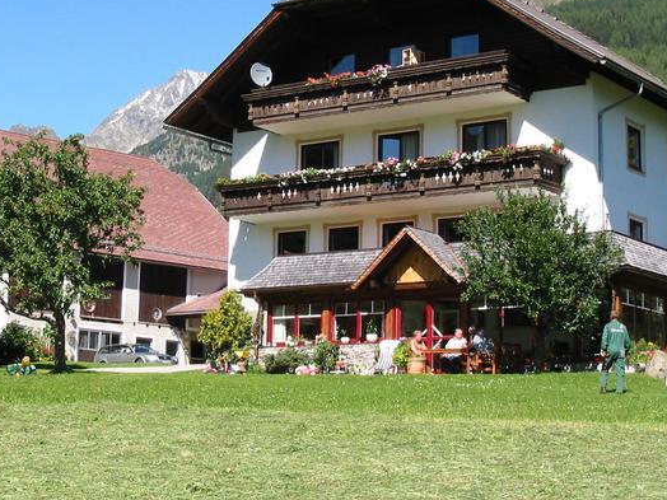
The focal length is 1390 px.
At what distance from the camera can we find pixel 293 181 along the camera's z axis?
4229cm

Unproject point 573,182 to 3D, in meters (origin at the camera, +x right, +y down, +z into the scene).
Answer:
(6.67, -1.90, 39.32)

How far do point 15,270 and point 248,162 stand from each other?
9975 millimetres

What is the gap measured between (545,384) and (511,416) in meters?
7.18

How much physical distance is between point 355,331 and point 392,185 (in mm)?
4376

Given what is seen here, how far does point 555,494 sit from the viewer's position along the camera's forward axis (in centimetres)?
1535

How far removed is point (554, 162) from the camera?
126 feet

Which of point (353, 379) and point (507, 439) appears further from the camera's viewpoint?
point (353, 379)

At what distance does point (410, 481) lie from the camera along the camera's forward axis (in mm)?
16193

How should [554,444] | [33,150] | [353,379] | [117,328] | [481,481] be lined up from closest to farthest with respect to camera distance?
[481,481] < [554,444] < [353,379] < [33,150] < [117,328]

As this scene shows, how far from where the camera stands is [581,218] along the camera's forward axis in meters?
38.1

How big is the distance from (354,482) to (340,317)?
24.5m

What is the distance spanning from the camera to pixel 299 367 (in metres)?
37.5

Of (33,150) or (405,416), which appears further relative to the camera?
(33,150)

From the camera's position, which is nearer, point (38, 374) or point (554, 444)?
point (554, 444)

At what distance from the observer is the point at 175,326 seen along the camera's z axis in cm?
5727

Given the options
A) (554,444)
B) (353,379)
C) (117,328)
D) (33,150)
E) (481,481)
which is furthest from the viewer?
(117,328)

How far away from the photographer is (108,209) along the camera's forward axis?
126 ft

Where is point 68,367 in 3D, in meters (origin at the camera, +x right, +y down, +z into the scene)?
(-7.96, 3.52, 41.46)

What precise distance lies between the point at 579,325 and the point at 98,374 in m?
12.2

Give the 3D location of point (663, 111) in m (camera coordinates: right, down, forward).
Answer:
(10.13, -4.28, 43.40)

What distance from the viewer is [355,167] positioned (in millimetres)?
41281

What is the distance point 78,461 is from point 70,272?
20588 mm
